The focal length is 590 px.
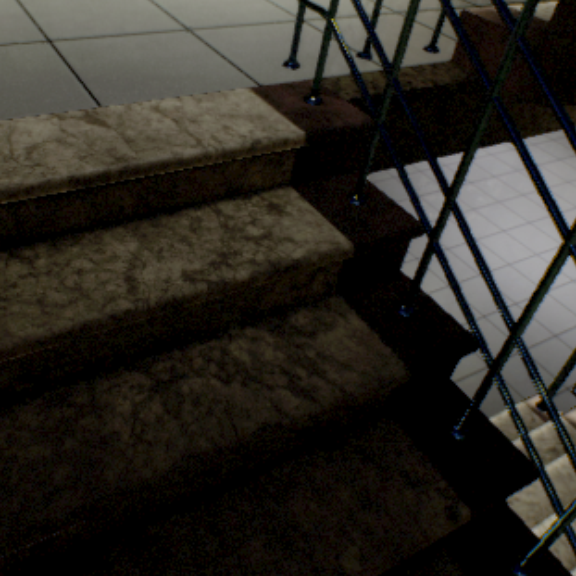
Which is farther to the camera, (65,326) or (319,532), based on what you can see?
(319,532)

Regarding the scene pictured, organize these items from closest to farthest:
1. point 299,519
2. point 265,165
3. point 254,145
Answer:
point 299,519 → point 254,145 → point 265,165

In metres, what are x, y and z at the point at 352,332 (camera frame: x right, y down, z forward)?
(0.15, 0.10, 1.54)

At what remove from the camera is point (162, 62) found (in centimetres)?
176

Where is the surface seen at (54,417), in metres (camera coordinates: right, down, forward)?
(-0.48, 0.26, 1.19)

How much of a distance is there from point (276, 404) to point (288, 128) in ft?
2.33

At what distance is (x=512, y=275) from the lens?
7.29 meters

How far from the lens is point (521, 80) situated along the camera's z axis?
6.40ft

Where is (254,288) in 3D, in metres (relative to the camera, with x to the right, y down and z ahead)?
(-0.09, 0.00, 1.44)

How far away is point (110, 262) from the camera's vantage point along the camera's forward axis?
4.28 feet

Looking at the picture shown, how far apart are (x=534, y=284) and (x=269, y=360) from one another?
21.2ft

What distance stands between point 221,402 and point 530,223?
7.73 m

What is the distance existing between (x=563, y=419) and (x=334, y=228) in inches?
176

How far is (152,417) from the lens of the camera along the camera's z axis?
4.08 feet

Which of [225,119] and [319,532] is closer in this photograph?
[319,532]

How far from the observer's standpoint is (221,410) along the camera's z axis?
4.24ft

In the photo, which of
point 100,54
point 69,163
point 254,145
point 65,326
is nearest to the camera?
point 65,326

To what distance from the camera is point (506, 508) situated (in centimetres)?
169

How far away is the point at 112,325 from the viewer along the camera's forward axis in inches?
47.2

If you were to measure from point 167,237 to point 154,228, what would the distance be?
5 centimetres

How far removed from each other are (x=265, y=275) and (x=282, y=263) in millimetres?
54

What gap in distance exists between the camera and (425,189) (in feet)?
27.6
